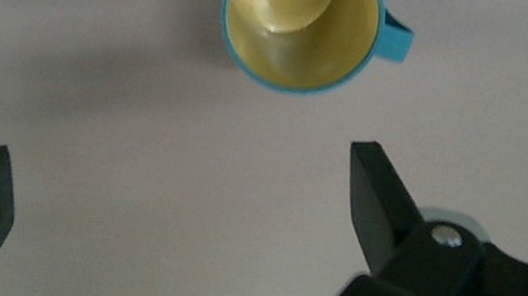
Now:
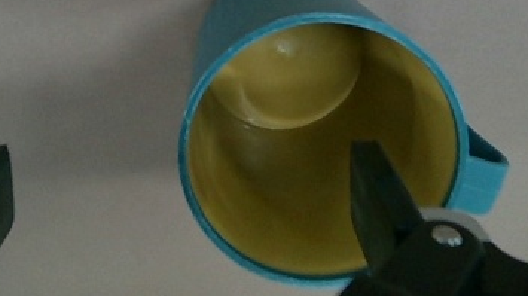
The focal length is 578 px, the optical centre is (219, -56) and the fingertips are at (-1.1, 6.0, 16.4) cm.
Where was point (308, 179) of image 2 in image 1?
[306, 56]
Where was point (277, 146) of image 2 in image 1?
[285, 43]
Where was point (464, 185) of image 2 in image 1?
[382, 41]
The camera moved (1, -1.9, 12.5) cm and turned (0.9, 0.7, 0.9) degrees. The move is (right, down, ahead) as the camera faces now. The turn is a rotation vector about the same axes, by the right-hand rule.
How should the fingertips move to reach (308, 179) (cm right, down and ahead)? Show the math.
Same point in image 1: (306, 56)
Lens distortion: small
With the camera's turn undone = (306, 56) rotated by (-0.9, -0.7, -0.9) degrees = (301, 64)
Disparity in y = 64 − 179 = -115 px
Pixels from centre = 64 − (-56) = 120 px
Depth = (focal length × move down − pixels from centre × move ahead) / disparity = (578 × (-1.9) − 120 × 12.5) / (-115) = (-1098.2 − 1500) / (-115) = -2598.2 / (-115) = 22.6 cm
Right of the camera = (x − centre x) × depth / focal length = (308 − 219) × 22.6 / 578 = 3.5 cm
Down from the camera = (y − centre y) × depth / focal length = (179 − (-56)) × 22.6 / 578 = 9.2 cm
From the fingertips = (right, down, depth) − fingertips = (3.5, 9.2, 22.6) − (-1.1, 6.0, 16.4) = (4.6, 3.2, 6.2) cm
Is that point where the fingertips would close? no
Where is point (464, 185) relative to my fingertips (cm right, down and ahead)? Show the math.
Same point in image 1: (382, 41)
Lens distortion: small
With the camera's turn undone = (382, 41) rotated by (-0.9, -0.7, -0.9) degrees = (376, 47)
Disparity in y = 47 − 185 = -138 px
Pixels from centre = 47 − (-56) = 103 px
Depth = (focal length × move down − pixels from centre × move ahead) / disparity = (578 × (-1.9) − 103 × 12.5) / (-138) = (-1098.2 − 1287.5) / (-138) = -2385.7 / (-138) = 17.3 cm
Right of the camera = (x − centre x) × depth / focal length = (464 − 219) × 17.3 / 578 = 7.3 cm
Down from the camera = (y − centre y) × depth / focal length = (185 − (-56)) × 17.3 / 578 = 7.2 cm
From the fingertips = (right, down, depth) − fingertips = (7.3, 7.2, 17.3) − (-1.1, 6.0, 16.4) = (8.4, 1.2, 0.9) cm
Is that point where the fingertips would close? no
